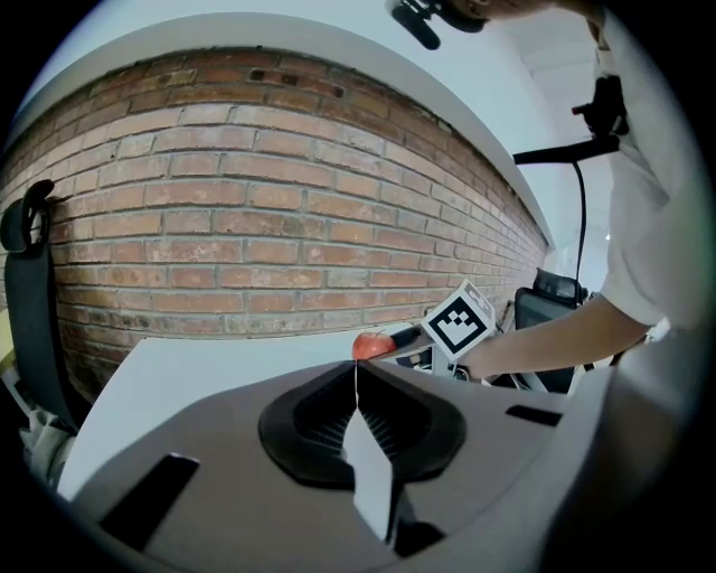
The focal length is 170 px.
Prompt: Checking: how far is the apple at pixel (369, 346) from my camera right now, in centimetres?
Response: 26.4 cm.

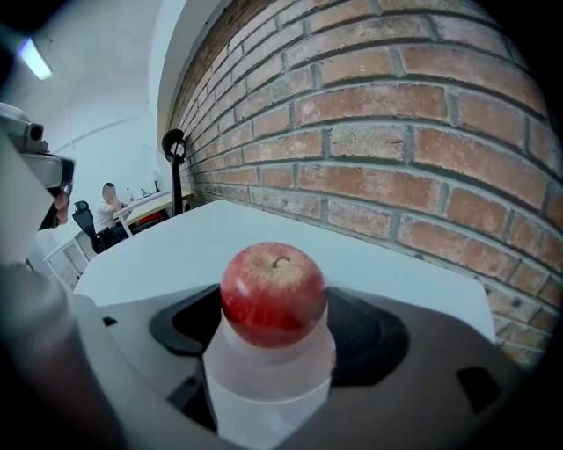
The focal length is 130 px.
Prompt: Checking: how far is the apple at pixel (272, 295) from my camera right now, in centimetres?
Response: 6.5 cm.

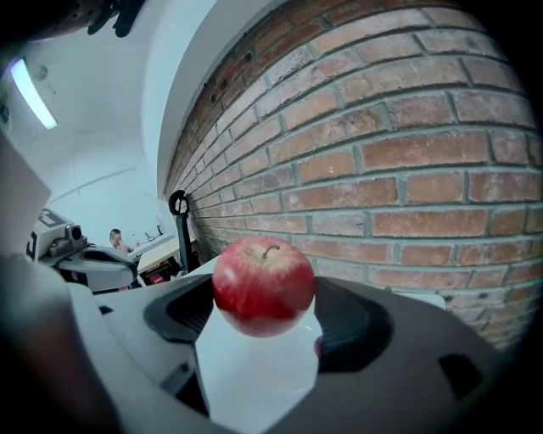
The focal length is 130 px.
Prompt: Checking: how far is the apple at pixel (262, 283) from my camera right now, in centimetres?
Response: 6.5 cm.

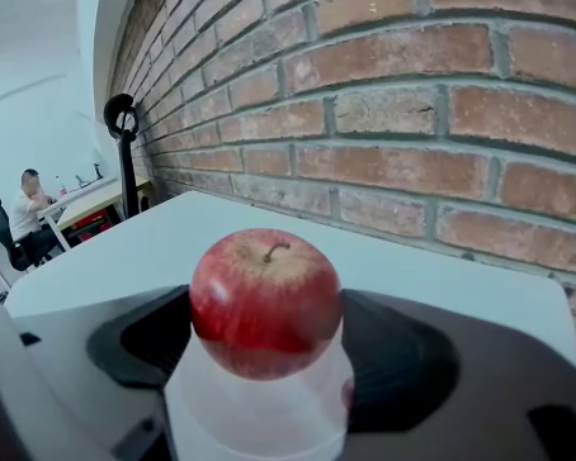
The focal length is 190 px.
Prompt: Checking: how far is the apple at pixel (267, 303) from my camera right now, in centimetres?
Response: 6.8 cm.

